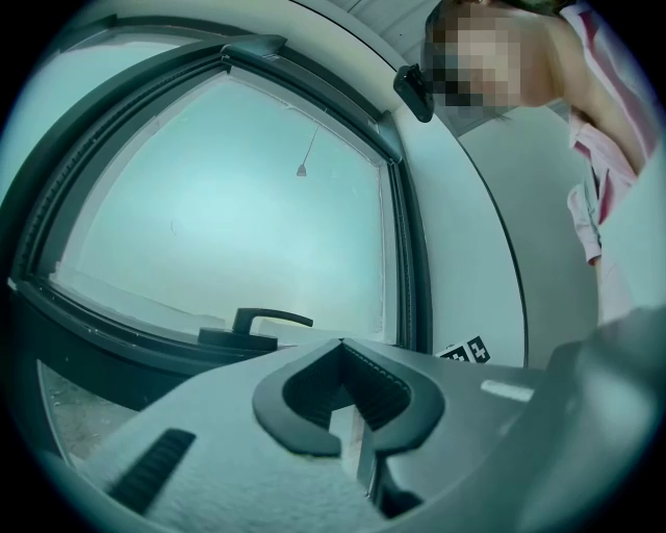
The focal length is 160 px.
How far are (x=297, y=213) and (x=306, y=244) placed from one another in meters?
0.075

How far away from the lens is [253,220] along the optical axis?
0.285 metres

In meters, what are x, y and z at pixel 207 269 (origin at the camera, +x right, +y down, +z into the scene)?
(-0.213, 0.010, 0.218)

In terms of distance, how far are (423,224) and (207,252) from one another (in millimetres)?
629

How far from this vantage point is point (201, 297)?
0.203 m

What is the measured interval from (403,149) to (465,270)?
68.5 centimetres

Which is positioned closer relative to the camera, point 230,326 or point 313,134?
point 230,326

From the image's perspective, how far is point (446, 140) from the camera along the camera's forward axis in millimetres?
508

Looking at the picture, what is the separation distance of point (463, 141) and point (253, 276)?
84.8 centimetres

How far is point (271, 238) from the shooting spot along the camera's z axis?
30.0 centimetres

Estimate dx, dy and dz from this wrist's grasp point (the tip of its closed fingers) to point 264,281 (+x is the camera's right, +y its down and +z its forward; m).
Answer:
(-0.140, -0.019, 0.165)

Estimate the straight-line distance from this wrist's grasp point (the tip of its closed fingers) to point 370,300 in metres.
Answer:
0.346

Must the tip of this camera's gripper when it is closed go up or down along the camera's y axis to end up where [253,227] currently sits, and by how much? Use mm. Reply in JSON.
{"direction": "up", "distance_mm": 123}

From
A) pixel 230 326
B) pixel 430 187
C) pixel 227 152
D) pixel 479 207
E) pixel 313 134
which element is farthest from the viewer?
pixel 430 187

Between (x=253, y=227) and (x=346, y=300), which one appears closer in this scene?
(x=253, y=227)

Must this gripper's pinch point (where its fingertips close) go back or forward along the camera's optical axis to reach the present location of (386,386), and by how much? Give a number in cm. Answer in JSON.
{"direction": "back", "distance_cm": 4.6}

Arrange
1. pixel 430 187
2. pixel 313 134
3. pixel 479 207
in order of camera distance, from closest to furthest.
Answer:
pixel 479 207, pixel 313 134, pixel 430 187

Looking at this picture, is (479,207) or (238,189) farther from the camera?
(479,207)

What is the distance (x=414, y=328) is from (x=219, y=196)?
0.559m

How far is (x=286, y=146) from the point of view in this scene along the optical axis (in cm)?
37.5

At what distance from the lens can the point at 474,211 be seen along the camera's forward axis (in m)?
0.395

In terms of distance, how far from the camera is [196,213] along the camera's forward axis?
0.219m

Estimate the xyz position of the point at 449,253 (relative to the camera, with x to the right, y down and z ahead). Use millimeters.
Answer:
(355, -31, 436)

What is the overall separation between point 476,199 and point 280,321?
0.654m

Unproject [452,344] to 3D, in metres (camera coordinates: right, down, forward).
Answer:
(0.323, 0.227, 0.354)

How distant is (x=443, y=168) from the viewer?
506 millimetres

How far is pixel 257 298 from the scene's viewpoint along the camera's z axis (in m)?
0.259
